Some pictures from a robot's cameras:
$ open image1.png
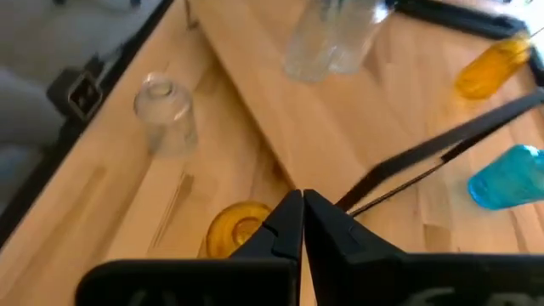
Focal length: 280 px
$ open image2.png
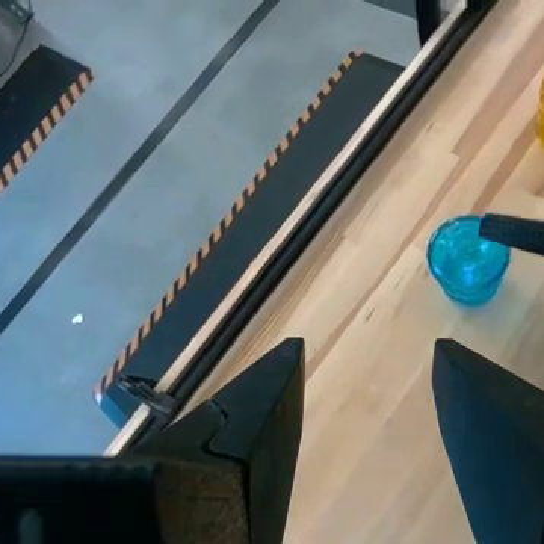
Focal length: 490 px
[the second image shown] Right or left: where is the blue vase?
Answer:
Right
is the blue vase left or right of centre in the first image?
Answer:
Right
